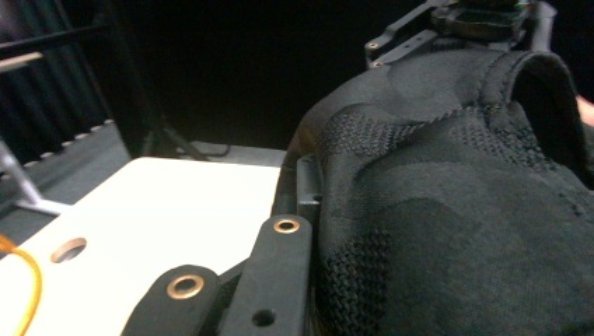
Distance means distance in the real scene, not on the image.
<question>How far off is the spot at (534, 25) from the spot at (178, 69)?</question>
<answer>1.39m</answer>
<question>depth of the spot at (163, 23)</question>
<answer>1.23m</answer>
<question>How far from the spot at (48, 277) is the spot at (499, 119)?</question>
<answer>0.52m</answer>
<question>I need the actual distance from the spot at (67, 149) to the spot at (163, 23), not the on-screen one.</question>
<answer>1.49m</answer>
<question>Estimate how far from the lens the spot at (499, 119) is.</question>
<answer>0.07m</answer>
<question>Less than 3m from the camera: is that where the spot at (31, 112) is? Return a boolean.</question>
<answer>true</answer>
